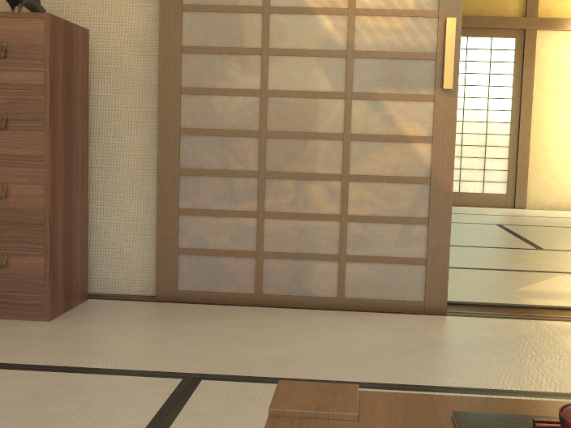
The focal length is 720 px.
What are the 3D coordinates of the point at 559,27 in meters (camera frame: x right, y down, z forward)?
(3.35, -2.29, 8.66)

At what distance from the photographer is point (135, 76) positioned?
3.34 m

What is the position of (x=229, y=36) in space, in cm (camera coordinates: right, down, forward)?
(-24, -78, 318)

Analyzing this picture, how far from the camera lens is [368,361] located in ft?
8.00

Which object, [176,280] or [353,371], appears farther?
[176,280]

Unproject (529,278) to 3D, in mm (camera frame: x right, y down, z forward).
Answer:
(1405, 372, 4089)

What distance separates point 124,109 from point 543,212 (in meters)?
6.37

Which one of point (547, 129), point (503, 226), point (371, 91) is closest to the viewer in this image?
point (371, 91)

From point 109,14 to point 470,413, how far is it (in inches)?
110

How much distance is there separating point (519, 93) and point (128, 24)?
664cm

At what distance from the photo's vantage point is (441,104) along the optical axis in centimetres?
310

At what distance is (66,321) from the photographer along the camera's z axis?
2.88 m

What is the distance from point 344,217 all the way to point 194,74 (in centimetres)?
92

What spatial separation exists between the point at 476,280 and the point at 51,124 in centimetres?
239

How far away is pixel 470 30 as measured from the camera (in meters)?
8.83

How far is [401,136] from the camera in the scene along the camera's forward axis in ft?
10.3

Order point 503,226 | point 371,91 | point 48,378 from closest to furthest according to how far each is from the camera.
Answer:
point 48,378
point 371,91
point 503,226

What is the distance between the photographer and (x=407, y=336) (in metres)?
2.77

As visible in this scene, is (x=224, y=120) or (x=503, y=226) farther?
(x=503, y=226)

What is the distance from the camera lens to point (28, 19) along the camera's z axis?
109 inches

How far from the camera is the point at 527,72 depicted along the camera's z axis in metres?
8.77

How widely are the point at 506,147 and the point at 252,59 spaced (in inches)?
254
